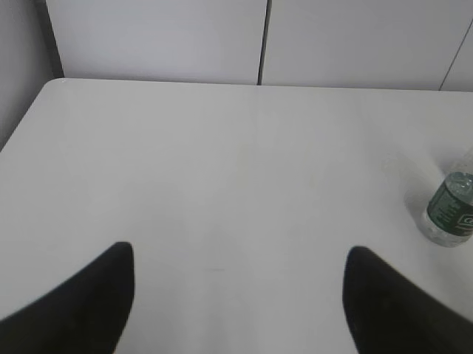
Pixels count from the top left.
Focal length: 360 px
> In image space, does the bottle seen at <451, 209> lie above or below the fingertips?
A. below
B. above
B
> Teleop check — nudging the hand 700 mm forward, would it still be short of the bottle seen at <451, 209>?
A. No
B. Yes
A
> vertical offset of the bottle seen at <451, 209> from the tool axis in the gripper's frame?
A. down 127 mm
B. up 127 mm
A
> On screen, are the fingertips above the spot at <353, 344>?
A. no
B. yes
B
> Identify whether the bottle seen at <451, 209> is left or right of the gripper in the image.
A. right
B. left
A
